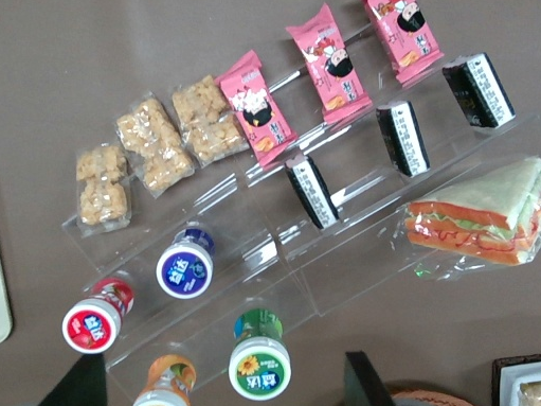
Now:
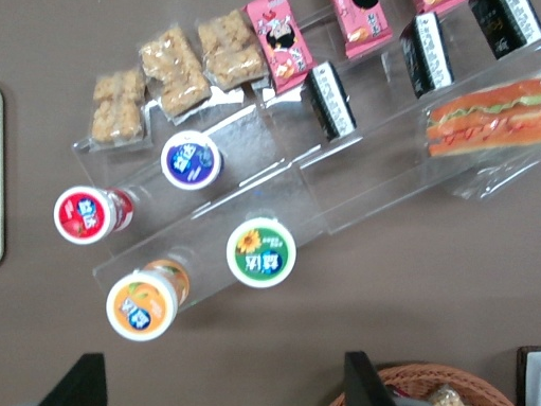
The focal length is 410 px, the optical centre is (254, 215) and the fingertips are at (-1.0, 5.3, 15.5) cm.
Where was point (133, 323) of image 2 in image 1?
out of view
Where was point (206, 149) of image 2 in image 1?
[198, 262]
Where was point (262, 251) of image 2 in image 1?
[261, 372]
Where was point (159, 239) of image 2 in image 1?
[163, 335]
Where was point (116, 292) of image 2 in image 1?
out of view
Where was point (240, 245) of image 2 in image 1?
[241, 369]
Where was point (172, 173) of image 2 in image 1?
[168, 286]
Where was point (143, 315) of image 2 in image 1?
out of view
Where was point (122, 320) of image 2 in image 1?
out of view
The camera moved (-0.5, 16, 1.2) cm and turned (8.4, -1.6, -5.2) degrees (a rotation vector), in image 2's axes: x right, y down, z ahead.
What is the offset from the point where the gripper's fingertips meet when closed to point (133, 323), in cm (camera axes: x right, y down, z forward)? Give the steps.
Same point in image 1: out of view, so can't triangulate
Depth by eye ≈ 32.6 cm
Right of the camera = (x - centre x) · depth / focal length = (133 - 254) · 32.6 / 410 = -9.6 cm
Down from the camera = (y - centre y) · depth / focal length = (323 - 215) · 32.6 / 410 = 8.6 cm
Offset = (right, down, depth) - fingertips = (-9.6, 8.6, 32.6) - (-1.0, 5.3, 15.5) = (-8.6, 3.3, 17.1) cm
Would the fingertips close on that exact spot? no
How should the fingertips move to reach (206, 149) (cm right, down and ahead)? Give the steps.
Same point in image 1: (198, 262)
Lens distortion: small
Without the rotation = (198, 262) rotated by (-8.4, 1.6, 5.2) degrees = (201, 319)
Shift in y = 319 - 149 = 170 px
Pixels from centre = 319 - 215 = 104 px
Depth = (focal length · move down - pixels from centre · move ahead) / shift = (410 · 16 - 104 · 1.2) / 170 = (6560 - 124.8) / 170 = 6435.2 / 170 = 37.9 cm
Right of the camera = (x - centre x) · depth / focal length = (206 - 254) · 37.9 / 410 = -4.4 cm
Down from the camera = (y - centre y) · depth / focal length = (149 - 215) · 37.9 / 410 = -6.1 cm
Offset = (right, down, depth) - fingertips = (-4.4, -6.1, 37.9) - (-1.0, 5.3, 15.5) = (-3.4, -11.4, 22.4) cm
Would the fingertips close on that exact spot? no
